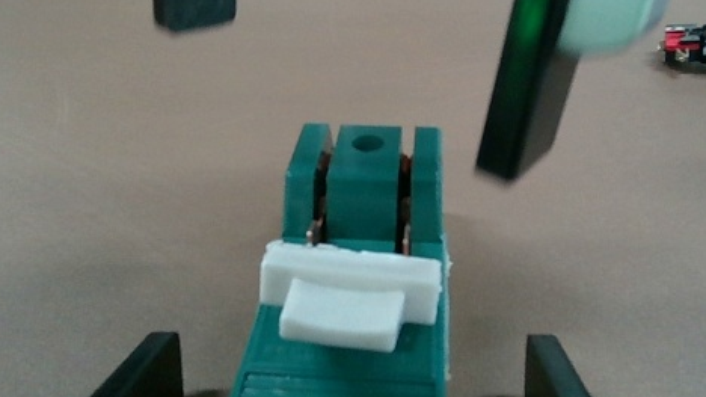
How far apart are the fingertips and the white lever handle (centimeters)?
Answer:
5.4 cm
